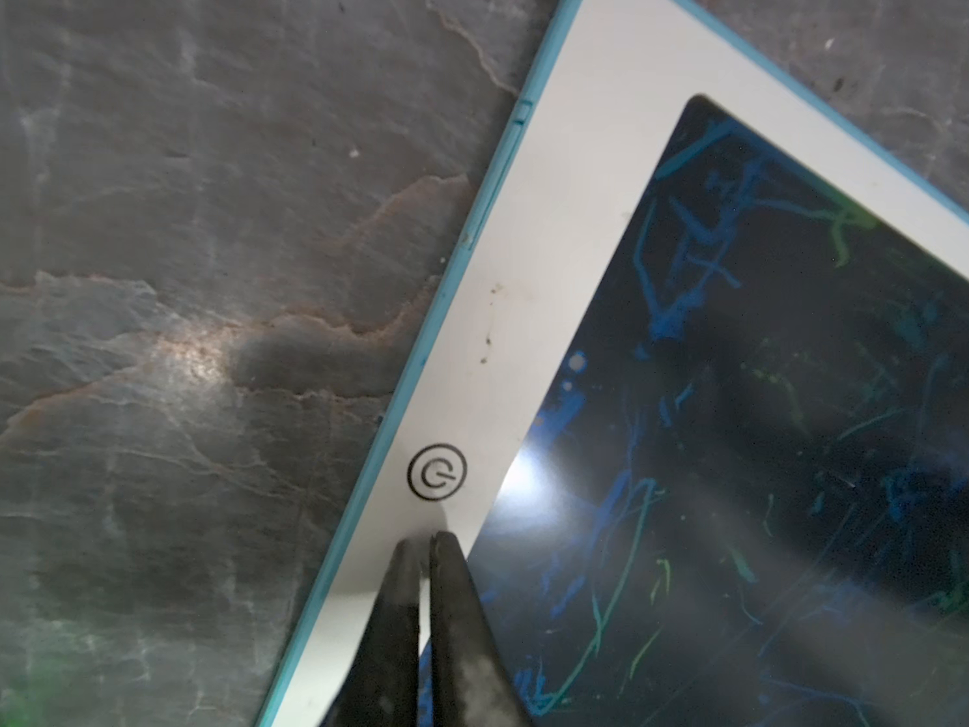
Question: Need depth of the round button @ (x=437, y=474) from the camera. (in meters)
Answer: Around 0.094 m

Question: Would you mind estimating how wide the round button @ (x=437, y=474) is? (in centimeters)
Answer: Around 1.3 cm

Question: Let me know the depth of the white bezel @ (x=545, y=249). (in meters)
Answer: Around 0.087 m

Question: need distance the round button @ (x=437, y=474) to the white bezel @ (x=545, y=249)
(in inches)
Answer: Around 1.9 in

